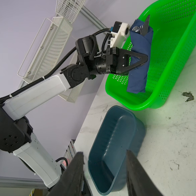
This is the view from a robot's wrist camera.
gripper has to go right for the napkin seen at (136, 81)?
1) Yes
2) No
1
Does the TCP fall short of the napkin seen at (136, 81) after 20 inches along its heading?
1) No
2) Yes
1
